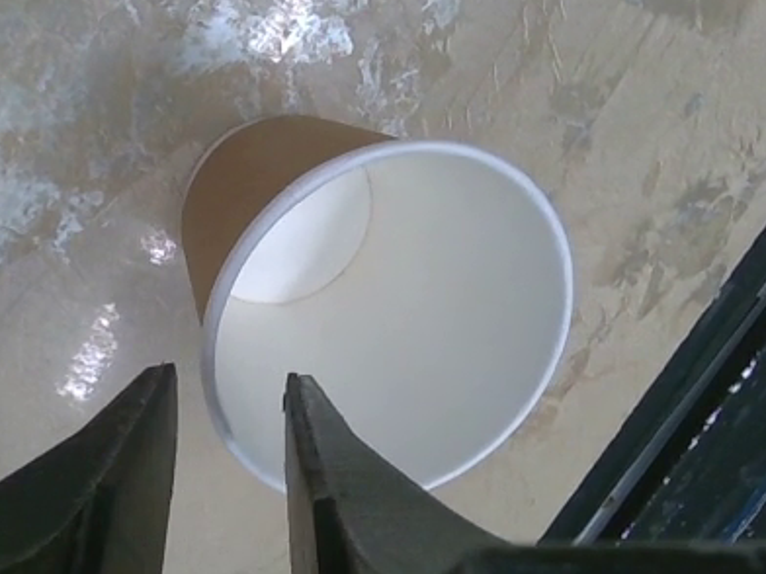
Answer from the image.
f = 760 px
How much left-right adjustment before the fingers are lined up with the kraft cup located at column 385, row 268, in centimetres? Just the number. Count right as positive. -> 4.6
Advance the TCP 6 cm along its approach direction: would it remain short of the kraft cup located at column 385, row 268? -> yes
